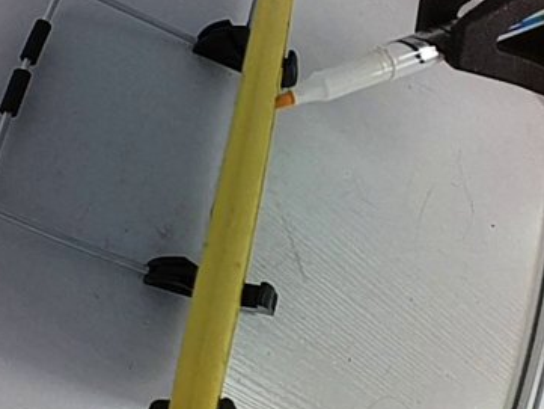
Camera-to-spot at pixel (466, 56) range? about 14.2 centimeters
For this photo, is the spot at pixel (487, 20) or the spot at pixel (142, 177) closer to the camera? the spot at pixel (487, 20)
What's the camera's distance to the spot at pixel (490, 139)? about 47.5 centimeters
